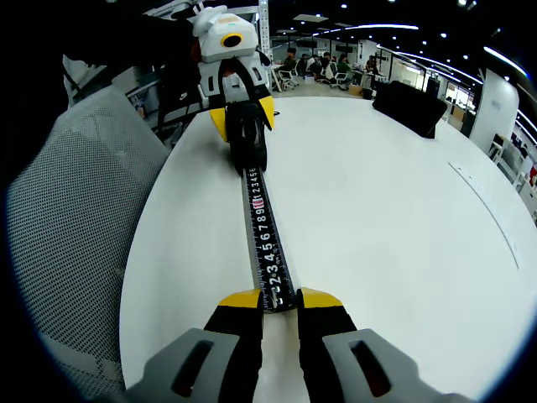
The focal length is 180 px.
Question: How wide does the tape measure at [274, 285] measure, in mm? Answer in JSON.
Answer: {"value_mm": 25}

